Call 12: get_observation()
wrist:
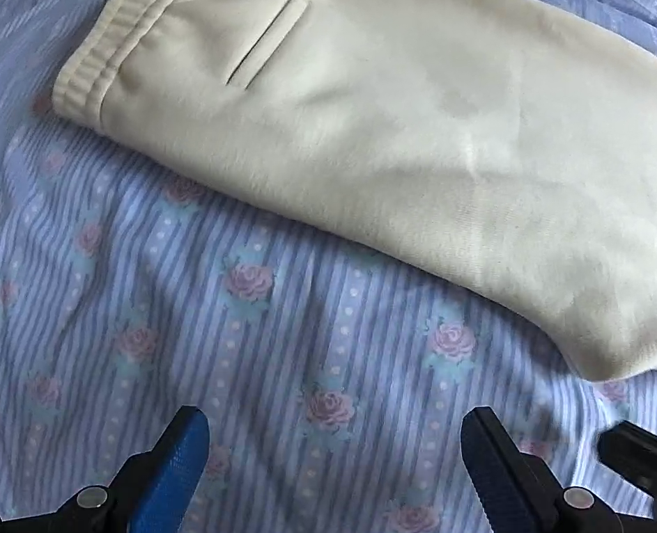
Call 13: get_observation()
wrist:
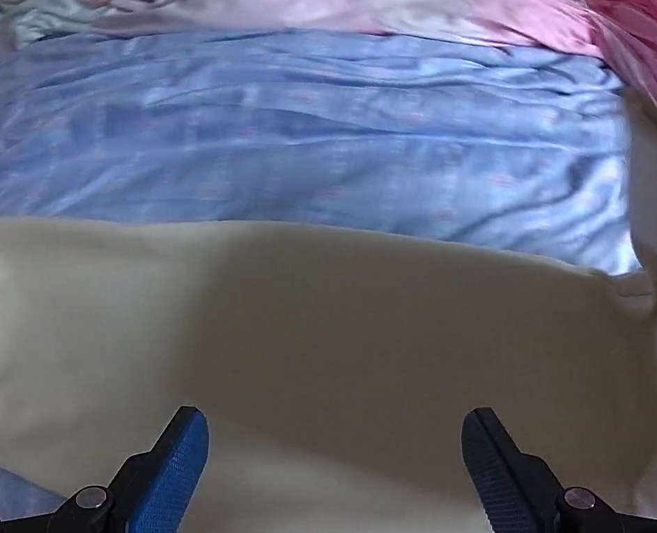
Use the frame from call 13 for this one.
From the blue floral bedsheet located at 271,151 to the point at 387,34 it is 227 millimetres.
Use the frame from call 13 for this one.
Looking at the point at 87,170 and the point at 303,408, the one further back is the point at 87,170.
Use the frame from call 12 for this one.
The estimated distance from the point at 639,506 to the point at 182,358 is 266 millimetres.
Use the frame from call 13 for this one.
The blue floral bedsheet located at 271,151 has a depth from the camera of 387 millimetres.
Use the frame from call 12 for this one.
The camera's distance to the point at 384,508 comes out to 174 millimetres.
